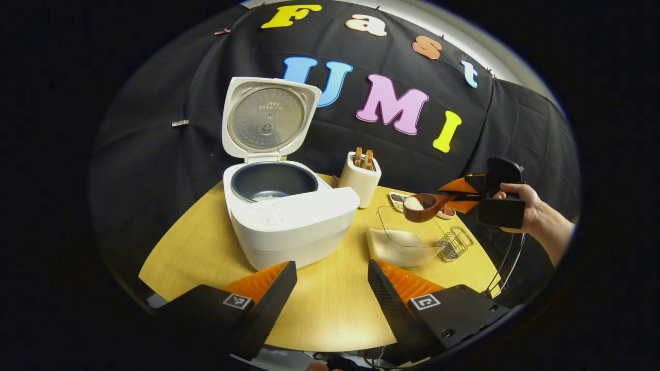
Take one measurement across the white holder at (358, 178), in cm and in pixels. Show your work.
True size: about 12.9 cm
Opposite edges: (341, 174), (376, 186)
Size in pixels = sqrt((376 - 341)^2 + (186 - 174)^2) = 37 px
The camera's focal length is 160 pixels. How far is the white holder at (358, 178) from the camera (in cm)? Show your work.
Depth = focal length * true size / size in pixels = 160 * 12.9 / 37 = 55.8 cm
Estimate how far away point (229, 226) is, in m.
0.371
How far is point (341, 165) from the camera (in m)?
0.832
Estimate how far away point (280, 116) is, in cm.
37.6
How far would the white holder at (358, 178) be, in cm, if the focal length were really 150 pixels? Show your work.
Depth = focal length * true size / size in pixels = 150 * 12.9 / 37 = 52.3 cm
